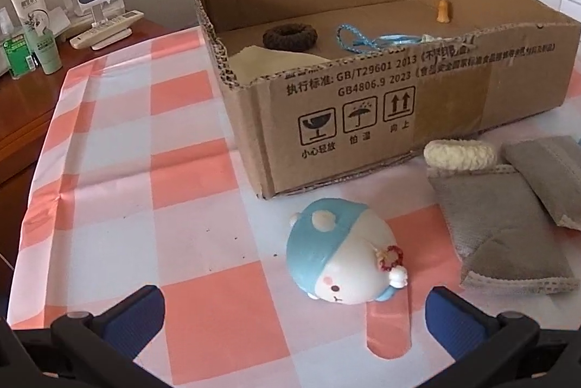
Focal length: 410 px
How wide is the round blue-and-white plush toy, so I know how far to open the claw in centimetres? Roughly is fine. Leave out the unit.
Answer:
5
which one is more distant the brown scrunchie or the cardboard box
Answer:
brown scrunchie
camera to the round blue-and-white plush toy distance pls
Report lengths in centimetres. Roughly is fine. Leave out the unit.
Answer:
15
